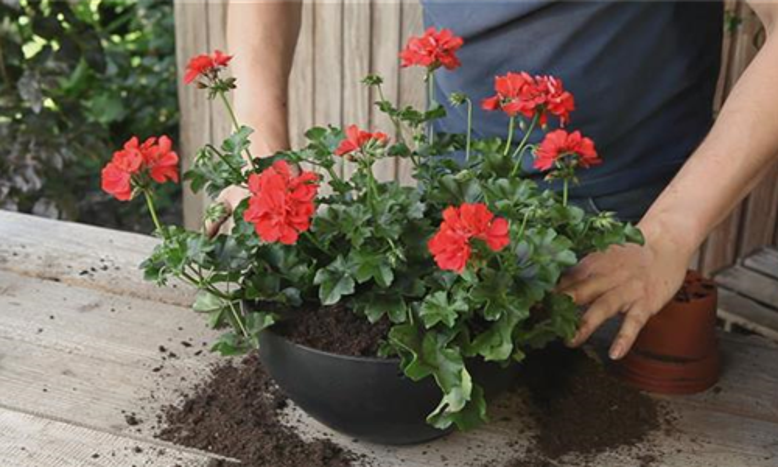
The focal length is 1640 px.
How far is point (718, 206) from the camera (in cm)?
155.2
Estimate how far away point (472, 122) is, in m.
1.904
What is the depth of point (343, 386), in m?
1.411
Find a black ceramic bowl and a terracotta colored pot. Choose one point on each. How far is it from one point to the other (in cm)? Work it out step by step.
Black ceramic bowl: pixel (363, 389), depth ~ 140.4 cm
Terracotta colored pot: pixel (677, 344), depth ~ 158.6 cm
Gap in the image plane ~ 30.3 cm
Depth gap = 158.6 - 140.4 = 18.2 cm
Total distance = sqrt(gap in the image plane**2 + depth gap**2) = sqrt(30.3**2 + 18.2**2) = 35.3 cm
